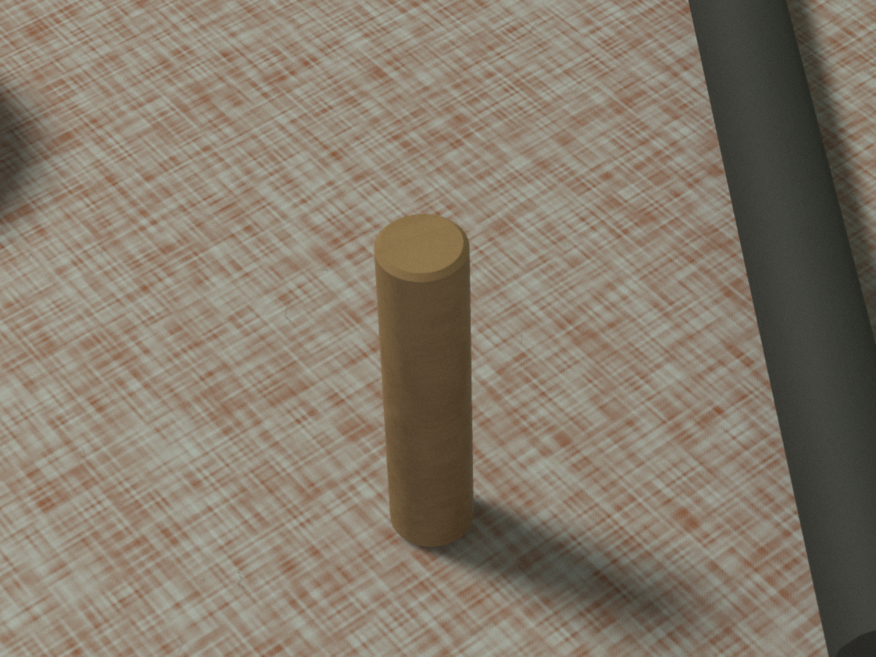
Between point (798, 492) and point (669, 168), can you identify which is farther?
point (669, 168)

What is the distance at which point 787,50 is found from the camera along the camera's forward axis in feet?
1.811

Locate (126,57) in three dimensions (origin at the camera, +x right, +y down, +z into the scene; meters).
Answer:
(-0.083, -0.072, 0.591)

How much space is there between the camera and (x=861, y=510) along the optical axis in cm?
45.2

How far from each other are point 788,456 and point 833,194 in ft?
0.251

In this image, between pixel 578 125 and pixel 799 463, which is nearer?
pixel 799 463

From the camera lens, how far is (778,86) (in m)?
0.540

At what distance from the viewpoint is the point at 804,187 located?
0.516 m

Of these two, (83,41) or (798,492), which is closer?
(798,492)

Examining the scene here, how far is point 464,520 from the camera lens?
0.477m

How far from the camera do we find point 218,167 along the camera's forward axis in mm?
562

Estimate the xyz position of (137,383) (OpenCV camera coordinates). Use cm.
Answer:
(-6.9, 1.3, 51.3)

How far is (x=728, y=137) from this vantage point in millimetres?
538

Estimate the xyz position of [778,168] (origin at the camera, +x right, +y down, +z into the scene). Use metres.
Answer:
(0.080, -0.037, 0.520)

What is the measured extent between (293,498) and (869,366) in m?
0.129

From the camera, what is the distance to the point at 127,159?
1.851 feet

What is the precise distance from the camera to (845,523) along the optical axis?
17.77 inches

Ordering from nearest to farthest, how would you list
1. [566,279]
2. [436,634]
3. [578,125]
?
[436,634] → [566,279] → [578,125]

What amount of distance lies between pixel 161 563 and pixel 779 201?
0.164 metres

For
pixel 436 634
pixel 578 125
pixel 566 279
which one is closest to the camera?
pixel 436 634

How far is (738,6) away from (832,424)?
5.42 inches

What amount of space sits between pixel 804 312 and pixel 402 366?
10.3 cm

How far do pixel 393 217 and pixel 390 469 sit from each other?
0.100 meters
